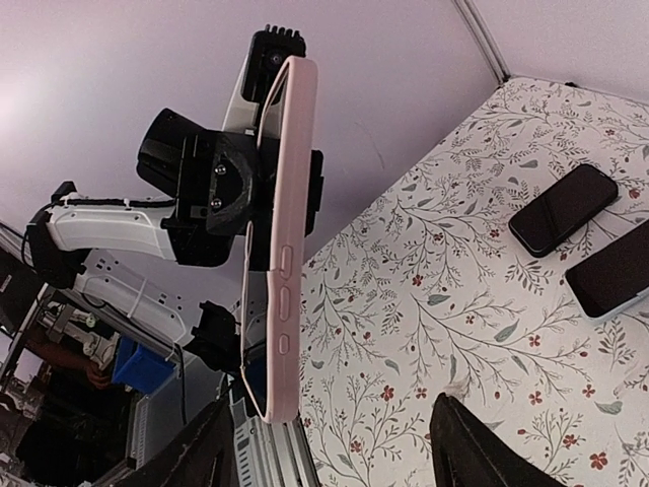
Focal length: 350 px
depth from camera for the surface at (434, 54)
62.1 cm
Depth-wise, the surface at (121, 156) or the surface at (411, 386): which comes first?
the surface at (411, 386)
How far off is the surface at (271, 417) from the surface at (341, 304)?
43.1 cm
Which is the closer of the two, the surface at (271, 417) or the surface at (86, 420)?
the surface at (271, 417)
